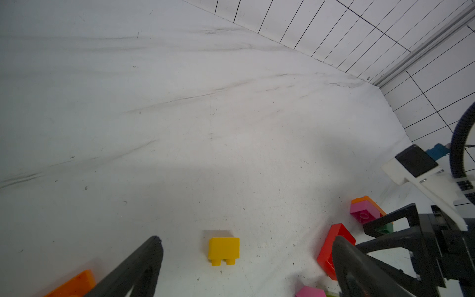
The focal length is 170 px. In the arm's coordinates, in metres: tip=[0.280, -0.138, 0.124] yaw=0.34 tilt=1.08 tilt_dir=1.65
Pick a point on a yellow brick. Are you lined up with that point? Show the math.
Yellow brick: at (224, 249)
Going straight down, the gripper lands at: (200, 250)
Offset right in the picture ≈ 0.021 m
Offset up in the picture ≈ 0.001 m
Picture right, in the arm's axes = (cos(yaw), sin(yaw)) = (cos(0.34), sin(0.34)) = (0.943, 0.333)
Picture up, in the arm's axes = (-sin(yaw), cos(yaw)) = (-0.333, 0.943)
Move = offset right × picture right + offset up × picture up = 0.021 × (0.943, 0.333) + 0.001 × (-0.333, 0.943) = (0.019, 0.008) m
Goal = tip + move = (0.280, -0.138) + (0.019, 0.008) = (0.299, -0.130) m
Length of the move = √(0.019² + 0.008²) = 0.021 m
Lined up (within 0.02 m)? 0.021 ≥ 0.02, so no
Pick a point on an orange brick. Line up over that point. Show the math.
Orange brick: at (75, 284)
Going straight down, the gripper lands at: (200, 250)
Offset right in the picture ≈ -0.095 m
Offset up in the picture ≈ -0.022 m
Picture right, in the arm's axes = (cos(yaw), sin(yaw)) = (cos(0.34), sin(0.34)) = (0.943, 0.333)
Picture up, in the arm's axes = (-sin(yaw), cos(yaw)) = (-0.333, 0.943)
Move = offset right × picture right + offset up × picture up = -0.095 × (0.943, 0.333) + (-0.022) × (-0.333, 0.943) = (-0.082, -0.052) m
Goal = tip + move = (0.280, -0.138) + (-0.082, -0.052) = (0.198, -0.190) m
Length of the move = √((-0.082)² + (-0.052)²) = 0.097 m
Lined up already (within 0.02 m)? 0.097 ≥ 0.02, so no
